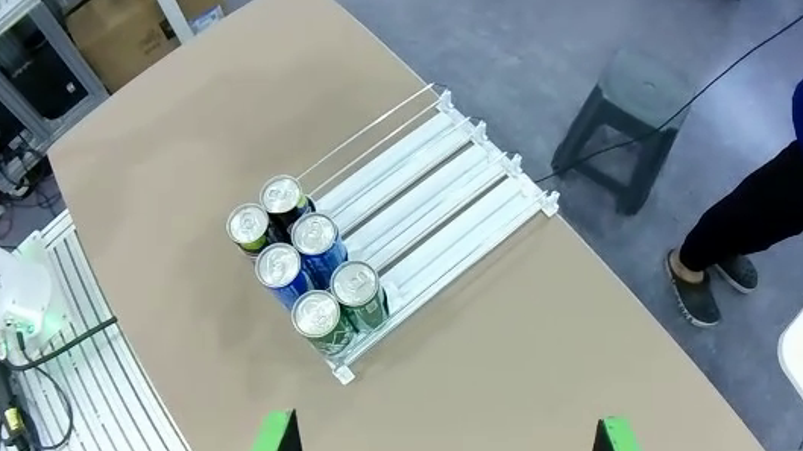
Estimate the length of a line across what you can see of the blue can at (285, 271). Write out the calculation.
Actual size ≈ 4.7 cm
Edge pixels: (270, 287), (300, 257)
Size in pixels = sqrt((300 - 270)^2 + (287 - 257)^2) = 42 px
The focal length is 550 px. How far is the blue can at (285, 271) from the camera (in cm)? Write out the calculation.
Distance = focal length * actual size / size in pixels = 550 * 4.7 / 42 = 61.5 cm
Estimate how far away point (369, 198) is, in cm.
76.7
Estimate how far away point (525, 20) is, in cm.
199.4
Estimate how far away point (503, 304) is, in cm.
71.7
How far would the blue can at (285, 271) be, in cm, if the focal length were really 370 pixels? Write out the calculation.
Distance = focal length * actual size / size in pixels = 370 * 4.7 / 42 = 41.4 cm
